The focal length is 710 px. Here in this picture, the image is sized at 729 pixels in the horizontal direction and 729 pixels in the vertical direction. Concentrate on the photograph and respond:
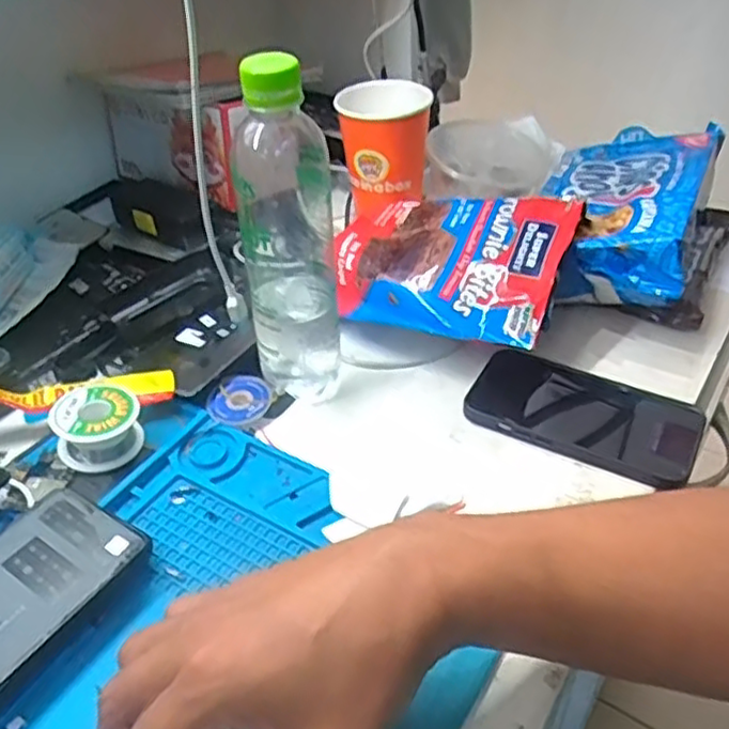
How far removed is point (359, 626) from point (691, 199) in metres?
0.432

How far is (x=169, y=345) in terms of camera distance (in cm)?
54.6

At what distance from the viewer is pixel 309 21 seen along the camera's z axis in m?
0.890

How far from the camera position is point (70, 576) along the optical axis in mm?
377

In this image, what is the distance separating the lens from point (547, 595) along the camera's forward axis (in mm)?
289

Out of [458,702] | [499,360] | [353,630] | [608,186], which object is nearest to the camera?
[353,630]

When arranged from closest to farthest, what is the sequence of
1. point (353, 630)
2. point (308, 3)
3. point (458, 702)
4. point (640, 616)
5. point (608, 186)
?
1. point (353, 630)
2. point (640, 616)
3. point (458, 702)
4. point (608, 186)
5. point (308, 3)

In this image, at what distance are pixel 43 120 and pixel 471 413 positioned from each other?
0.511 meters

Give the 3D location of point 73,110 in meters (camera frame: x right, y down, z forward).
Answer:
(-0.287, -0.250, 0.704)

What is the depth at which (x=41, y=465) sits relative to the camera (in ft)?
1.522

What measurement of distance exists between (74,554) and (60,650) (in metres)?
0.049

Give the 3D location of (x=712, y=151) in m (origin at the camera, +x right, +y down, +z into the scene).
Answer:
(0.299, -0.183, 0.615)

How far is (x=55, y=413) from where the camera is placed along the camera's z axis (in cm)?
45.9

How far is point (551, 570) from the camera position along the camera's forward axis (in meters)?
0.292

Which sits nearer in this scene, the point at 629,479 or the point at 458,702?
the point at 458,702

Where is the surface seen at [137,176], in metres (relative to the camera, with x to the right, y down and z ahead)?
(-0.239, -0.198, 0.753)

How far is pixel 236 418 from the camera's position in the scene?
0.499 meters

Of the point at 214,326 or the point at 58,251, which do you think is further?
the point at 58,251

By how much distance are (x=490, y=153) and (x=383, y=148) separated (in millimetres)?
174

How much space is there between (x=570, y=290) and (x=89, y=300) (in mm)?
397

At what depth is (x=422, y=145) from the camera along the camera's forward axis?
0.643 m

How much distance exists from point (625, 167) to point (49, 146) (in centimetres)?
55.2

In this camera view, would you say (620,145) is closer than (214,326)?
No
